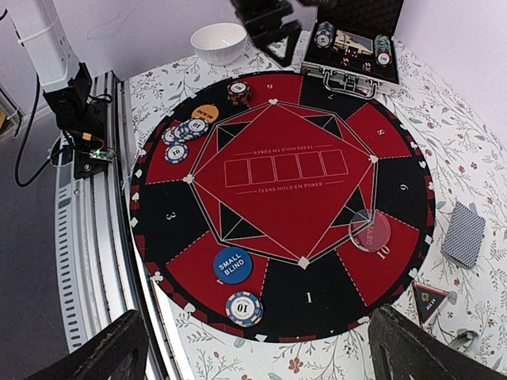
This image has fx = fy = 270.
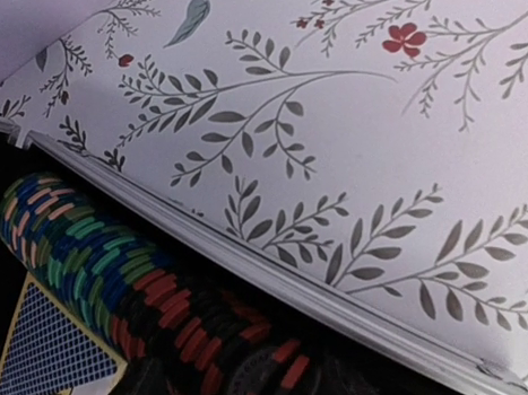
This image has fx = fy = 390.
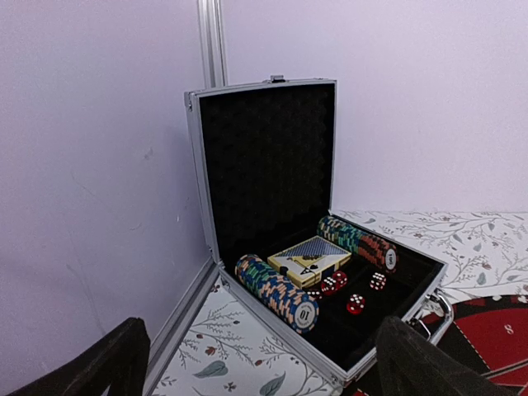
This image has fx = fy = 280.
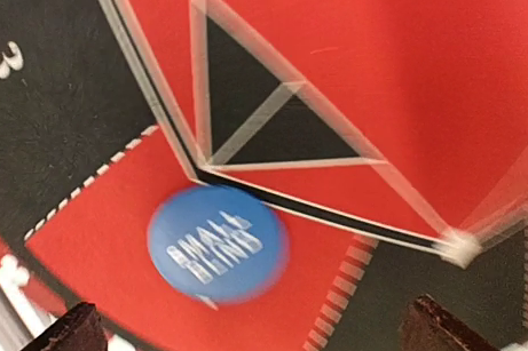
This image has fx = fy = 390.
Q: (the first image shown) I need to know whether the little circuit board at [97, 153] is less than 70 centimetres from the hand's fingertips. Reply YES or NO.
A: YES
